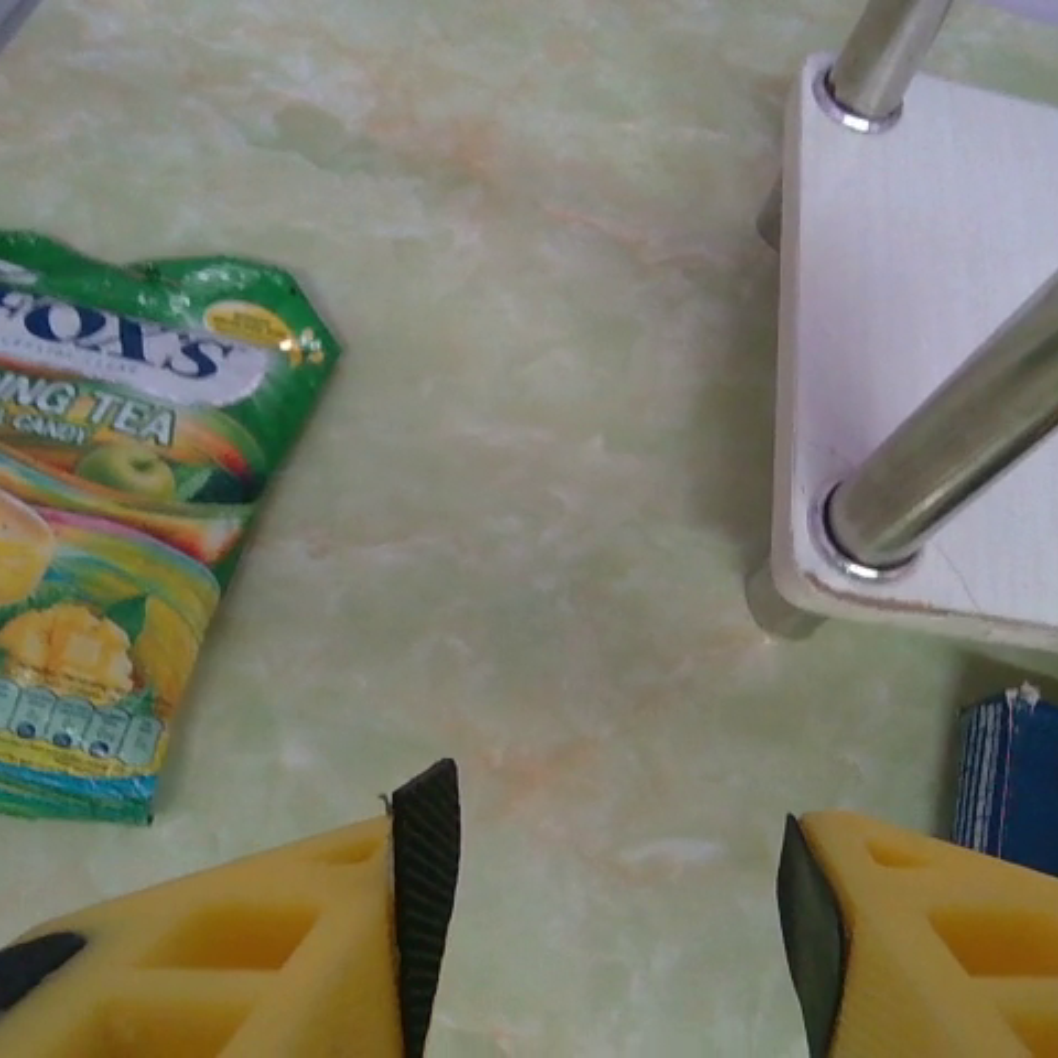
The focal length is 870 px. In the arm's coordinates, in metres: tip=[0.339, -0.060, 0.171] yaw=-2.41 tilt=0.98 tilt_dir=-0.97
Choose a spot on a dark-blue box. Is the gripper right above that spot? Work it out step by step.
Dark-blue box: pixel (1037, 759)
Going straight down, the gripper lands at: (509, 887)
Offset right in the image ~ 0.143 m
Offset up in the image ~ 0.035 m
Image right, in the arm's axes = (cos(yaw), sin(yaw)) = (cos(-2.41), sin(-2.41)) = (-0.744, -0.668)
Image up, in the arm's axes = (-sin(yaw), cos(yaw)) = (0.668, -0.744)
Move = offset right * image right + offset up * image up = 0.143 * (-0.744, -0.668) + 0.035 * (0.668, -0.744) = (-0.083, -0.122) m
Goal = tip + move = (0.339, -0.060) + (-0.083, -0.122) = (0.256, -0.182) m
Distance to move = sqrt((-0.083)**2 + (-0.122)**2) = 0.148 m
Lined up (within 0.02 m)? 0.148 >= 0.02, so no
